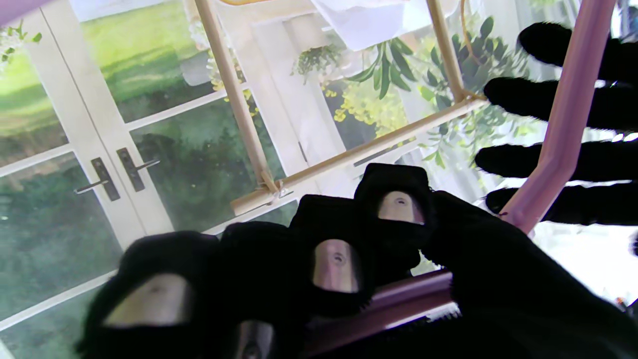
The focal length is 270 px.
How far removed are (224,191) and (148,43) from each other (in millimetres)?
277

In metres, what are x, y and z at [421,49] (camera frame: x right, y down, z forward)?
(0.254, -0.296, 0.608)

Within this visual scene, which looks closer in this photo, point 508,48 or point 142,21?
point 142,21

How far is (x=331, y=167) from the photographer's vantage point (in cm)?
29.2

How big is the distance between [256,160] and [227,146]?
21.6 cm

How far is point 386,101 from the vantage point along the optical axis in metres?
0.58

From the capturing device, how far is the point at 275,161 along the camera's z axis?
20.42 inches

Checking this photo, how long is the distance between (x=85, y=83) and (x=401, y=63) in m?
0.59

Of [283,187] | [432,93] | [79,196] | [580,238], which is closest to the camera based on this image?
[283,187]

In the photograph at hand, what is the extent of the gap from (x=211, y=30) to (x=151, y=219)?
0.33 meters

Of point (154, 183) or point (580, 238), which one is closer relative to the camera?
point (154, 183)

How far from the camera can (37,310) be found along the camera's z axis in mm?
421

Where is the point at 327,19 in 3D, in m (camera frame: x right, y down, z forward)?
(0.038, -0.322, 0.540)

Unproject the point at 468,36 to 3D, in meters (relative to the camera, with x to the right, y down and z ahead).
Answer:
(0.365, -0.329, 0.615)

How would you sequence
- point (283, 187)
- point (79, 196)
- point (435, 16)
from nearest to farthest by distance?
point (283, 187)
point (435, 16)
point (79, 196)

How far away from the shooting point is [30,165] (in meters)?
0.41

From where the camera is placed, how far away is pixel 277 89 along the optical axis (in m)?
0.51

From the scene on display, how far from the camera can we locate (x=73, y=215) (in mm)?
427

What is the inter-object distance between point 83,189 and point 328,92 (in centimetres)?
45.1

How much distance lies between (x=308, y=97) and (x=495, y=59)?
1.534 feet

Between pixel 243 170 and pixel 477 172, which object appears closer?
pixel 243 170

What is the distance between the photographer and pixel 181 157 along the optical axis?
1.514ft

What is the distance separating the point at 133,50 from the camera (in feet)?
1.47
